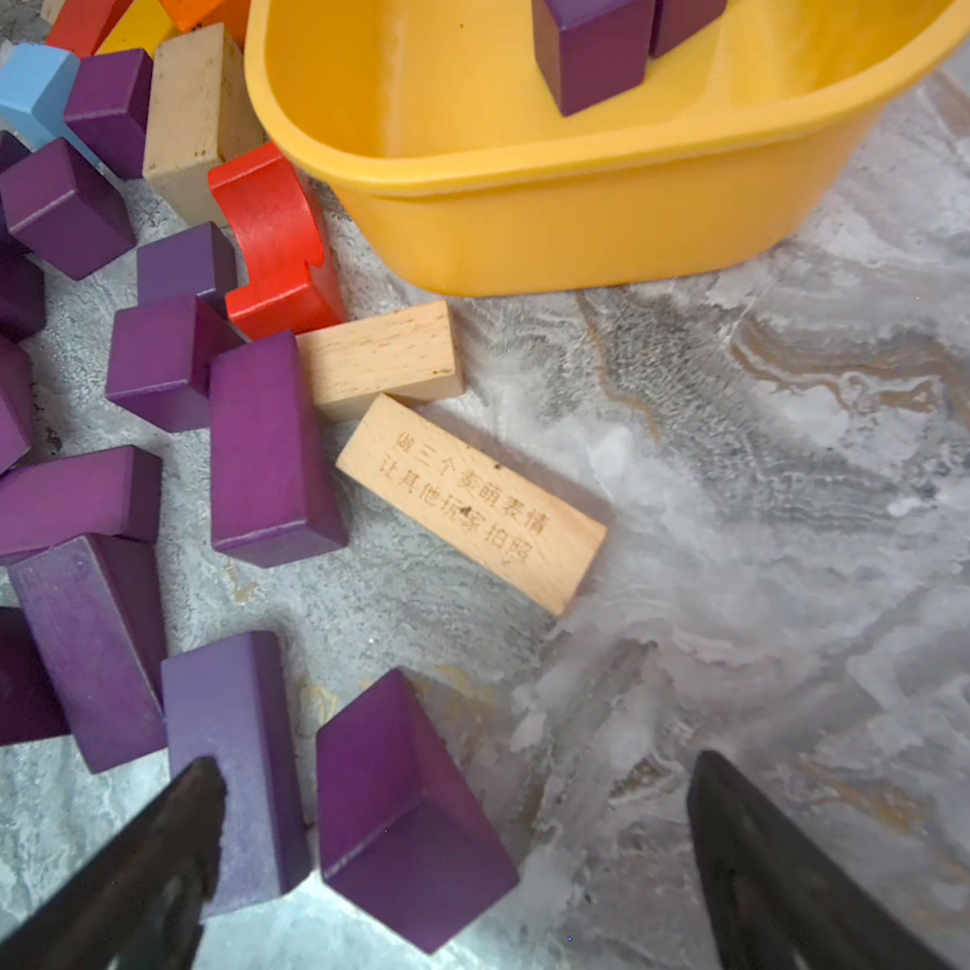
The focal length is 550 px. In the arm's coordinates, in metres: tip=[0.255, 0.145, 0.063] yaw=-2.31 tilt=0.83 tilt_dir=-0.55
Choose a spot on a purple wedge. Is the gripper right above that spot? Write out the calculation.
Purple wedge: at (409, 807)
Where the gripper would land: (490, 753)
Offset right in the image ≈ -0.013 m
Offset up in the image ≈ -0.008 m
Image right, in the arm's axes = (cos(yaw), sin(yaw)) = (cos(-2.31), sin(-2.31)) = (-0.674, -0.739)
Image up, in the arm's axes = (-sin(yaw), cos(yaw)) = (0.739, -0.674)
Move = offset right · image right + offset up · image up = -0.013 · (-0.674, -0.739) + (-0.008) · (0.739, -0.674) = (0.003, 0.015) m
New position = tip + move = (0.255, 0.145) + (0.003, 0.015) = (0.258, 0.160) m
Distance to move = √(0.003² + 0.015²) = 0.015 m
Lined up (within 0.02 m)? 0.015 < 0.02, so yes
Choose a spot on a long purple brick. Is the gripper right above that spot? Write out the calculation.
Long purple brick: at (234, 738)
Where the gripper would land: (490, 753)
Offset right in the image ≈ -0.066 m
Offset up in the image ≈ 0.002 m
Image right, in the arm's axes = (cos(yaw), sin(yaw)) = (cos(-2.31), sin(-2.31)) = (-0.674, -0.739)
Image up, in the arm's axes = (-sin(yaw), cos(yaw)) = (0.739, -0.674)
Move = offset right · image right + offset up · image up = -0.066 · (-0.674, -0.739) + 0.002 · (0.739, -0.674) = (0.046, 0.047) m
New position = tip + move = (0.255, 0.145) + (0.046, 0.047) = (0.301, 0.192) m
Distance to move = √(0.046² + 0.047²) = 0.066 m
Lined up (within 0.02 m)? 0.066 ≥ 0.02, so no
